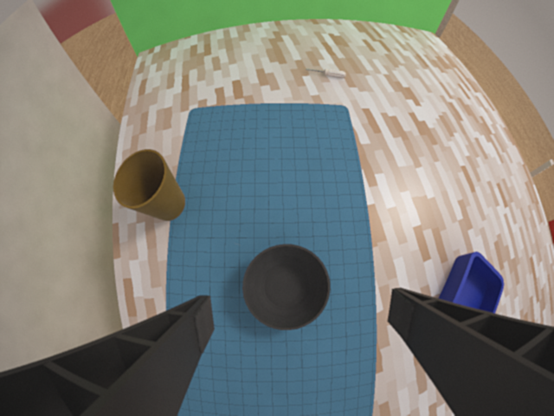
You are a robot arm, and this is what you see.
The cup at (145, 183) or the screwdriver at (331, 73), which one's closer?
the cup
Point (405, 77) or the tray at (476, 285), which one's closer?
the tray at (476, 285)
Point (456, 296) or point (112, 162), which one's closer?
point (456, 296)
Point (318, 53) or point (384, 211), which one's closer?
point (384, 211)
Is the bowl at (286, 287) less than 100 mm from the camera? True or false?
false
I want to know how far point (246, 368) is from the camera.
281 mm
